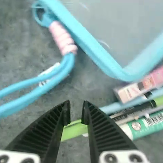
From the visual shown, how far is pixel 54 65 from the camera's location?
16.1cm

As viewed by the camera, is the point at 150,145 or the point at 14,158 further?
the point at 150,145

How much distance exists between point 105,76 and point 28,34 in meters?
0.091

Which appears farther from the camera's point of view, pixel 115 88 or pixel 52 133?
pixel 115 88

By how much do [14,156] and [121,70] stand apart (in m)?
0.111

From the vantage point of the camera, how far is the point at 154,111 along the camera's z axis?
0.597 ft

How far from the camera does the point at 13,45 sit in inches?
6.01

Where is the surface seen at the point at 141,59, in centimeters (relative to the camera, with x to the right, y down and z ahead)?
(6.3, -2.3, 16.3)

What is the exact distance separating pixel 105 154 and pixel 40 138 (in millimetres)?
38

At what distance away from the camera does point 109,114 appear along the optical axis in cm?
16.6

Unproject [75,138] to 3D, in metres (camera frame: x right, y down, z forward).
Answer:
(-0.007, 0.067, 0.180)

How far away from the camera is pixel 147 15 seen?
0.164 meters

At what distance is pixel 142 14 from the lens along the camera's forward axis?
16.3 centimetres

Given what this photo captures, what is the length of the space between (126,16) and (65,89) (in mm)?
100

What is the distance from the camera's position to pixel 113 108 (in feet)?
0.550

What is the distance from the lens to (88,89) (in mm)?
170

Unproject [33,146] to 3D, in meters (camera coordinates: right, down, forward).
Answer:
(-0.026, 0.035, 0.082)

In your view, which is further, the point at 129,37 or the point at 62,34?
the point at 129,37

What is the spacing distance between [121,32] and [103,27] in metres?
0.021

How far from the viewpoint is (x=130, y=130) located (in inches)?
6.68

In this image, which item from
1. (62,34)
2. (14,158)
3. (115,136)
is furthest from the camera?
(62,34)

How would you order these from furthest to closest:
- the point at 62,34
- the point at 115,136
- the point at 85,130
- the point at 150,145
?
the point at 150,145 > the point at 85,130 > the point at 62,34 > the point at 115,136

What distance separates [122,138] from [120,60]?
3.93 inches
